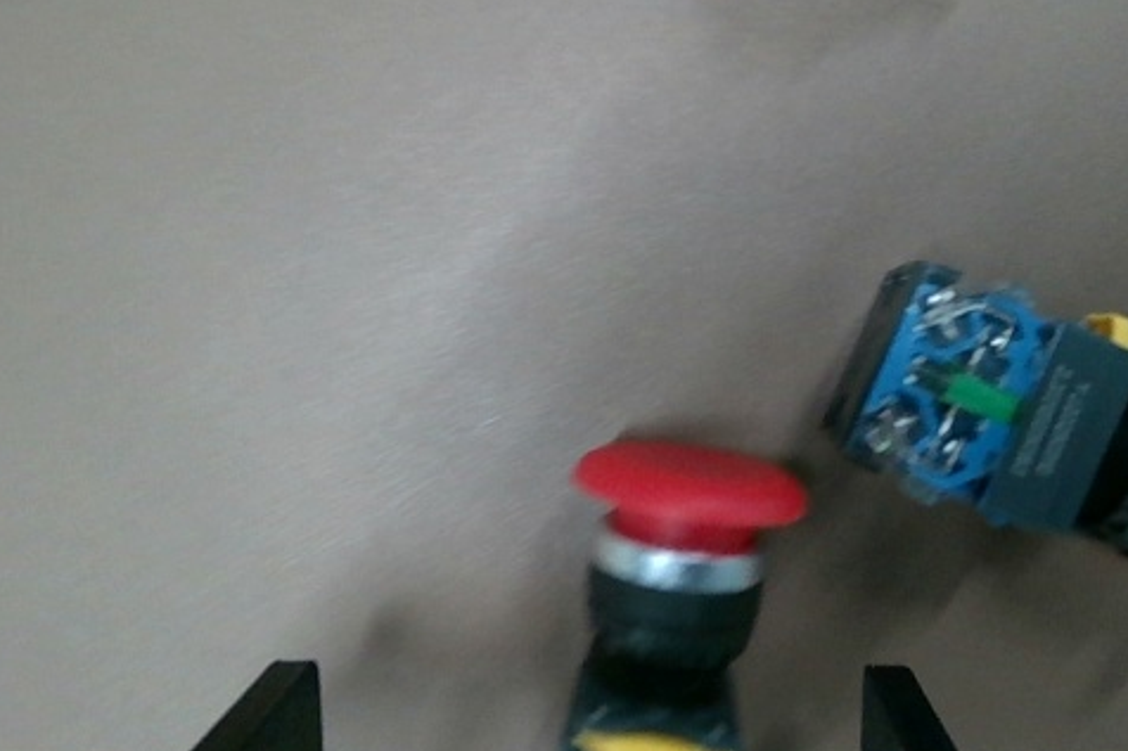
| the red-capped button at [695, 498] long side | 3.8cm |
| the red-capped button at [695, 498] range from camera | 14.7cm |
